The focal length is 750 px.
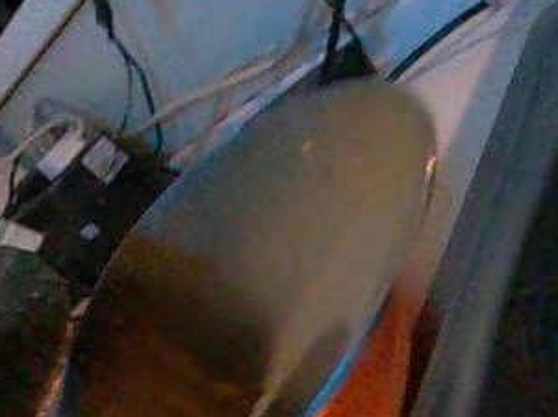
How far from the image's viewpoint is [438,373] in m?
0.256

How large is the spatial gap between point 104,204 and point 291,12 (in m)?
0.261

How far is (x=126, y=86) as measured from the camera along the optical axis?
688 mm

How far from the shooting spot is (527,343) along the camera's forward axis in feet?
0.320

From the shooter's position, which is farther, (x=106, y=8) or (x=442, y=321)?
(x=106, y=8)

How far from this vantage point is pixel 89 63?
691 mm

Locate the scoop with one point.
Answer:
(245,303)

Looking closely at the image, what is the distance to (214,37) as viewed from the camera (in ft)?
1.946

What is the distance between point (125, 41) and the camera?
25.31 inches

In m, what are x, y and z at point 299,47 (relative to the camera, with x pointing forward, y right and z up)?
(0.563, 0.014, 0.120)

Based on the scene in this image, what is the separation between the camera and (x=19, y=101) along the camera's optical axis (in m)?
0.787

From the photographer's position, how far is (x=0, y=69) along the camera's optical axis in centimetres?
74.9

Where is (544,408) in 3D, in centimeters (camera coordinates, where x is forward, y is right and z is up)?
(9.1, 3.2, -2.4)

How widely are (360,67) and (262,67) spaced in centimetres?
9.5

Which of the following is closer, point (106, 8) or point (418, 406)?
point (418, 406)

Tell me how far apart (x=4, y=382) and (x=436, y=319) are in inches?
9.03

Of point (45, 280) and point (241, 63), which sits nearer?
point (45, 280)
